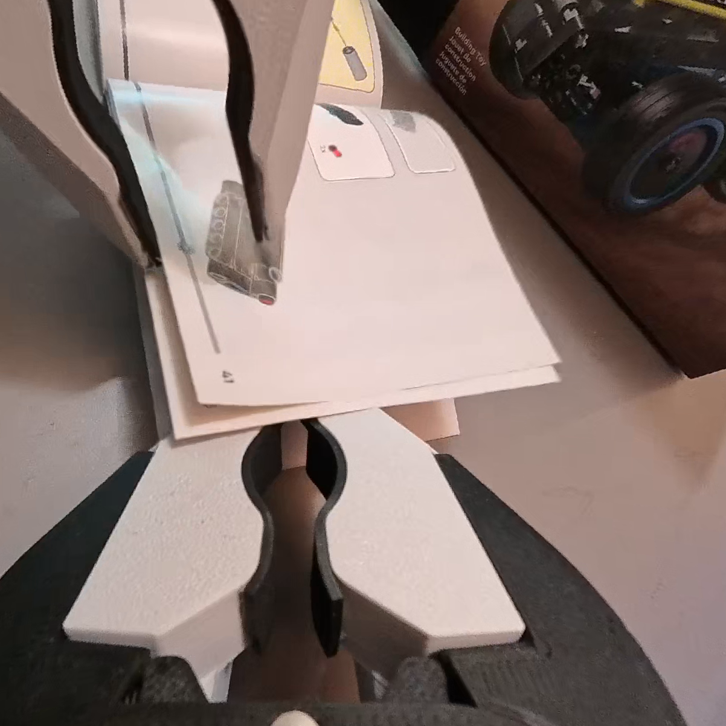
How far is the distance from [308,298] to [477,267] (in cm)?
6.2

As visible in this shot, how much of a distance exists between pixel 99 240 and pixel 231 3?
0.295 ft

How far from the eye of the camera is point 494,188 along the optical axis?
0.24m

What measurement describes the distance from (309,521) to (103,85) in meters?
0.15

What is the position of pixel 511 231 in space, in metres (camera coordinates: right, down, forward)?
(0.062, -0.057, 0.233)

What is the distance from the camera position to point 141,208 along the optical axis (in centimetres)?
9.5

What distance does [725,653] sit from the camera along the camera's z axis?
0.673ft

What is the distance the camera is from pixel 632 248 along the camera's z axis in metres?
0.23

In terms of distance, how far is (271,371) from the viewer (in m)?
0.11

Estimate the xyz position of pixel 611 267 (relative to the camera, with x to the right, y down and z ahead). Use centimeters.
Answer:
(10.7, -4.1, 23.9)

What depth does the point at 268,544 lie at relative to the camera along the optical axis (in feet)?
0.24

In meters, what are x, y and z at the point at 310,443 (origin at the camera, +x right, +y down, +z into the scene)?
(-0.013, 0.018, 0.106)

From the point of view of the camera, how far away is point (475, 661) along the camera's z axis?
61 millimetres

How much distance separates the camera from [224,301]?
110 mm

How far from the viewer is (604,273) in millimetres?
244
